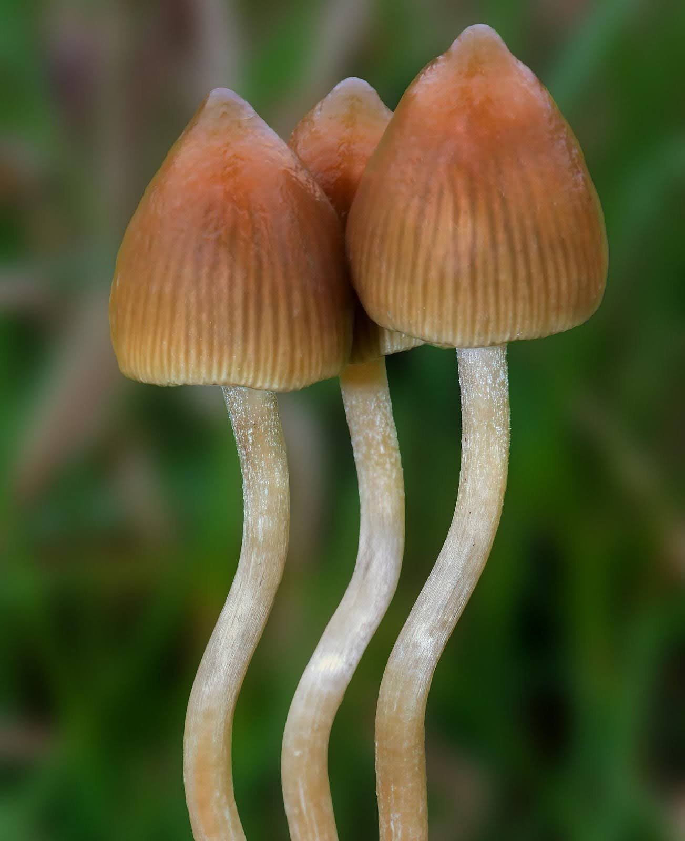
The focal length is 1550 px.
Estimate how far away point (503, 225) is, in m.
0.063
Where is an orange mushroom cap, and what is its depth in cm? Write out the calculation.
Pixel: (478, 207)
Edges: (473, 28), (480, 346)
Size in pixels = √((480 − 473)² + (346 − 28)²) = 318 px
Actual size ≈ 1.3 cm
Distance from the camera = focal length × actual size ÷ size in pixels = 1550 × 1.3 ÷ 318 = 6.3 cm
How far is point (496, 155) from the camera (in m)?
0.063
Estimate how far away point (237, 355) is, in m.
0.064
